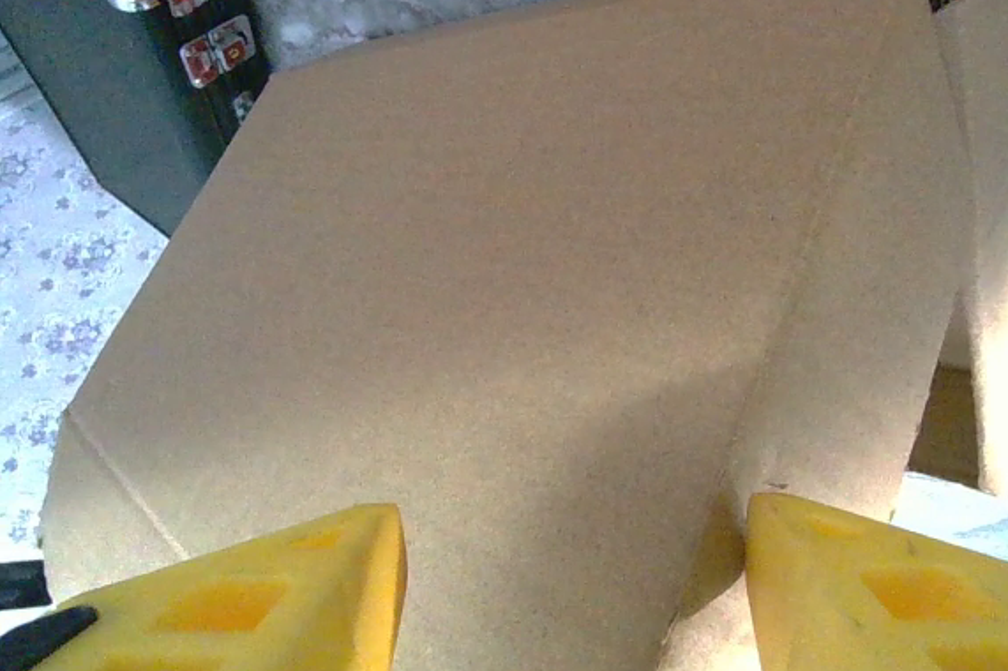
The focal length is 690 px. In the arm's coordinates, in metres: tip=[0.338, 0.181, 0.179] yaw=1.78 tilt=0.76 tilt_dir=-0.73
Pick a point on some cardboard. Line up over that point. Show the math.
Cardboard: at (639, 262)
Spot straight below the gripper: (617, 472)
Offset right in the image ~ -0.019 m (measured in the arm's xy plane; from this camera angle, the point appears right of the landing spot)
Offset up in the image ~ 0.003 m
Image right, in the arm's axes = (cos(yaw), sin(yaw)) = (cos(1.78), sin(1.78)) = (-0.208, 0.978)
Image up, in the arm's axes = (-sin(yaw), cos(yaw)) = (-0.978, -0.208)
Move = offset right * image right + offset up * image up = -0.019 * (-0.208, 0.978) + 0.003 * (-0.978, -0.208) = (0.001, -0.019) m
New position = tip + move = (0.338, 0.181) + (0.001, -0.019) = (0.339, 0.162) m
Distance to move = sqrt(0.001**2 + (-0.019)**2) = 0.019 m
Lined up already (within 0.02 m)? 0.019 < 0.02, so yes
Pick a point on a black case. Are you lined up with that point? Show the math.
Black case: at (149, 89)
Spot straight below the gripper: (617, 472)
Offset right in the image ~ -0.348 m
Offset up in the image ~ -0.115 m (measured in the arm's xy plane; from this camera angle, the point appears above the landing spot)
Image right, in the arm's axes = (cos(yaw), sin(yaw)) = (cos(1.78), sin(1.78)) = (-0.208, 0.978)
Image up, in the arm's axes = (-sin(yaw), cos(yaw)) = (-0.978, -0.208)
Move = offset right * image right + offset up * image up = -0.348 * (-0.208, 0.978) + (-0.115) * (-0.978, -0.208) = (0.185, -0.316) m
New position = tip + move = (0.338, 0.181) + (0.185, -0.316) = (0.523, -0.135) m
Distance to move = sqrt(0.185**2 + (-0.316)**2) = 0.366 m
Lined up (within 0.02 m)? 0.366 >= 0.02, so no
